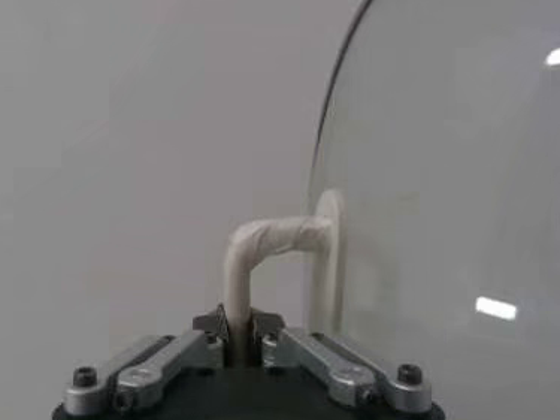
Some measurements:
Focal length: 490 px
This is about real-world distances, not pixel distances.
Straight-line distance, point [282, 181] to point [169, 250]: 15cm.
From the look of it, point [112, 159] is 53cm from the camera.
The photo places point [297, 118] at a depth of 52cm.
The distance from the camera to point [169, 250] comes out to 54cm.
From the viewpoint of this photo, point [282, 181] is 53cm away.
The distance from the camera to point [84, 136] is 53cm.
The photo places point [215, 193] at a depth of 53cm.
